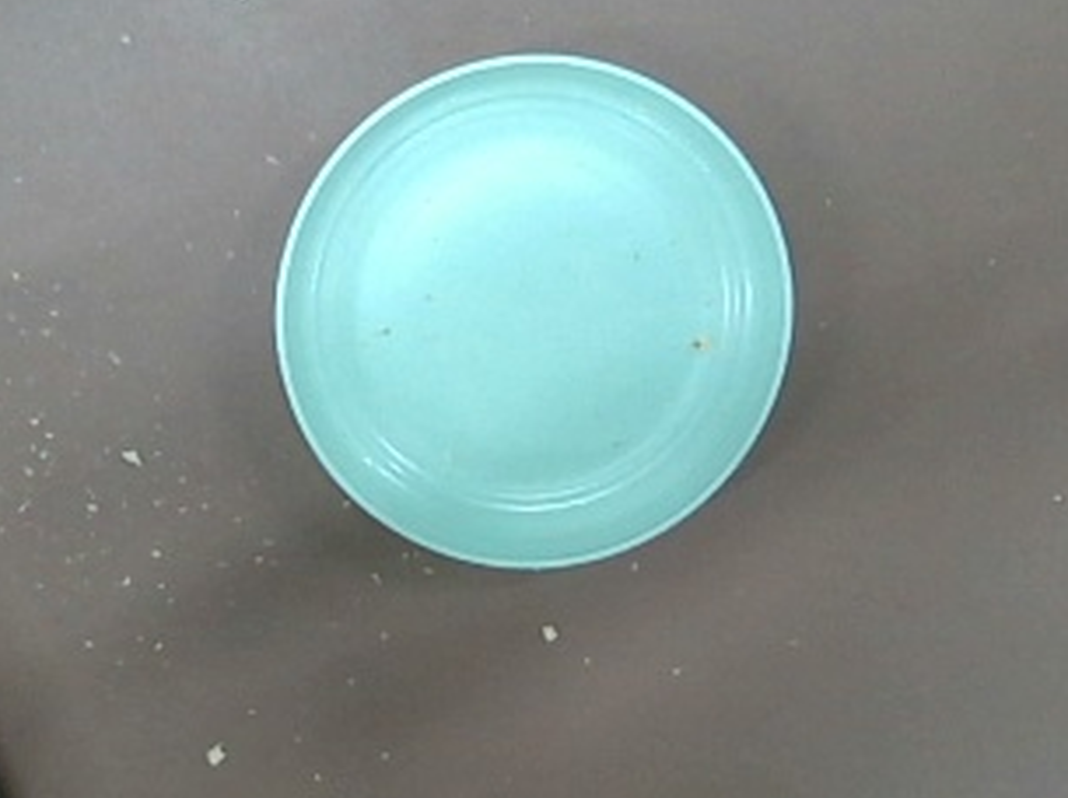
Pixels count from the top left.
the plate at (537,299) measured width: 19.9 centimeters
